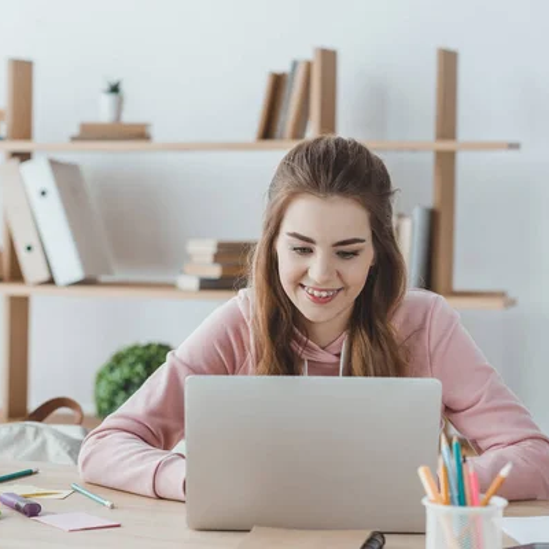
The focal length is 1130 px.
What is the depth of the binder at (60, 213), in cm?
339.8
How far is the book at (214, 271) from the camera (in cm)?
327.1
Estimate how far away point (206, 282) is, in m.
3.287
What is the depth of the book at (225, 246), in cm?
326.4
